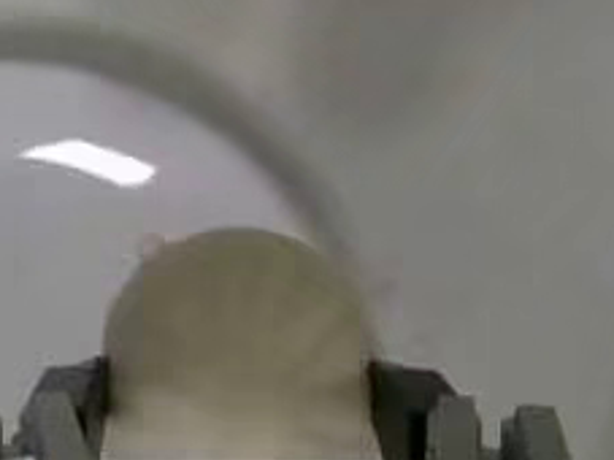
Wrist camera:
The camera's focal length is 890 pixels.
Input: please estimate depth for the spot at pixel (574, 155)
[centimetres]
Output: 45.7cm.
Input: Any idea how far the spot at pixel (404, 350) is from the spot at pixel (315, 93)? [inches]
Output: 5.1in.
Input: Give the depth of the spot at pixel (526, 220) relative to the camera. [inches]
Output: 17.8in.
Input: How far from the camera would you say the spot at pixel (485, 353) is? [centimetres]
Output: 45.1cm.
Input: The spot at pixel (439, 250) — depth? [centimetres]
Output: 43.7cm.
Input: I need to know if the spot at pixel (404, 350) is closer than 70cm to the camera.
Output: Yes.
